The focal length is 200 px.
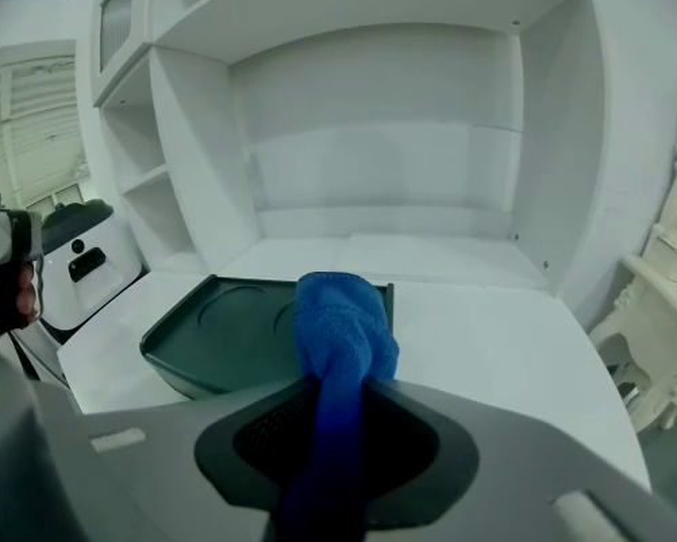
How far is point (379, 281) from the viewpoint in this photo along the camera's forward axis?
0.355 metres

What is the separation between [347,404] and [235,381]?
0.327ft

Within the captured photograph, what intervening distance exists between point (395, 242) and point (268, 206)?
1.293 ft

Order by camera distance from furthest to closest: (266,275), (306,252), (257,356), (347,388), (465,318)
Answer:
(306,252) → (266,275) → (465,318) → (257,356) → (347,388)

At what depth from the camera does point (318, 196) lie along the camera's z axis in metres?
0.542

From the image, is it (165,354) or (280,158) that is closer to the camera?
(165,354)

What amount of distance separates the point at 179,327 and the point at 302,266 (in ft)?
0.870

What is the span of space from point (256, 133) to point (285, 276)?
420 mm

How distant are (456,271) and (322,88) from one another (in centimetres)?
50.4

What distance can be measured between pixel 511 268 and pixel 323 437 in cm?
43.0

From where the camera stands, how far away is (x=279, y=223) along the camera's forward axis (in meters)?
0.577

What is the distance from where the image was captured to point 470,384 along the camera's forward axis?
17.7cm

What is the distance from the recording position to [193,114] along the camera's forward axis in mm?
324

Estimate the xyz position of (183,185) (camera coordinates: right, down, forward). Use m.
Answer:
(-0.315, -0.174, 0.344)

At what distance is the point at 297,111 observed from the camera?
1.430ft

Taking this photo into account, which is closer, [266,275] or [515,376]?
[515,376]

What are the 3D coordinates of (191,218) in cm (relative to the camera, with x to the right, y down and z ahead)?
(-31.0, -11.2, 37.4)

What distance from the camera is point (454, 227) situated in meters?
0.458

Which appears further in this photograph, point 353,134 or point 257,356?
point 353,134

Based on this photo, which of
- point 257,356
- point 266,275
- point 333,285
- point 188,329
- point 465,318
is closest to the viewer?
point 333,285

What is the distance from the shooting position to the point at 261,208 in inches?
23.26

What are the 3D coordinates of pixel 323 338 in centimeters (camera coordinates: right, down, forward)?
(-0.8, 3.7, 10.7)

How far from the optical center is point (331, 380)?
0.097 m
